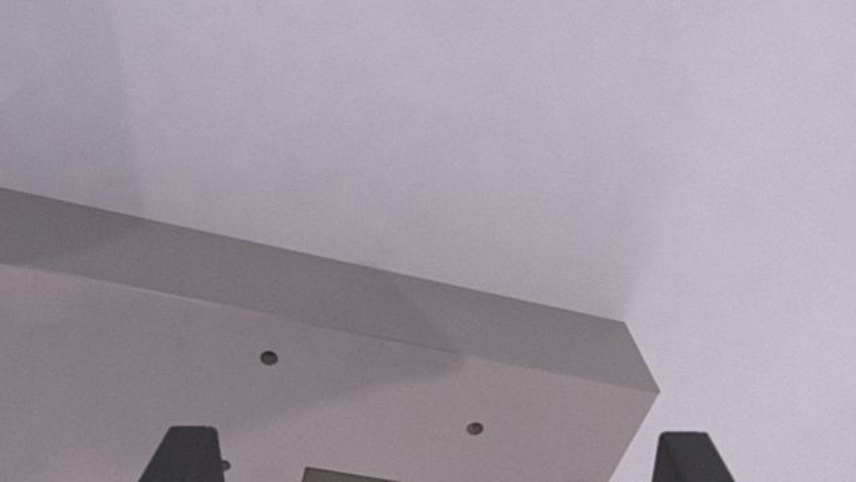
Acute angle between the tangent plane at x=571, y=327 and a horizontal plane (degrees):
90
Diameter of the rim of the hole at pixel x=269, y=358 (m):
0.004
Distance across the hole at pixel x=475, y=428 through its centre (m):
0.004
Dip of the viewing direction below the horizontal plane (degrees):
61
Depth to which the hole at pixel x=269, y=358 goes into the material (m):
0.004
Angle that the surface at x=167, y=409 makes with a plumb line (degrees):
90
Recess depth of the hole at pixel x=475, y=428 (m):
0.003
